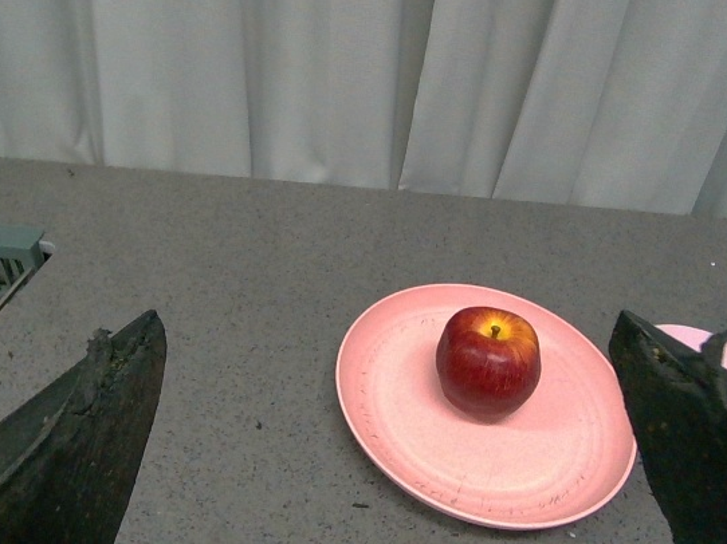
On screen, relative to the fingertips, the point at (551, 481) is lower.
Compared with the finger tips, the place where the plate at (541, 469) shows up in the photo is lower.
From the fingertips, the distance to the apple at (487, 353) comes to 11.9 in.
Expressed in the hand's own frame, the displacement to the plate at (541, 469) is 5.5 in right, 10.8 in down and 6.5 in forward.
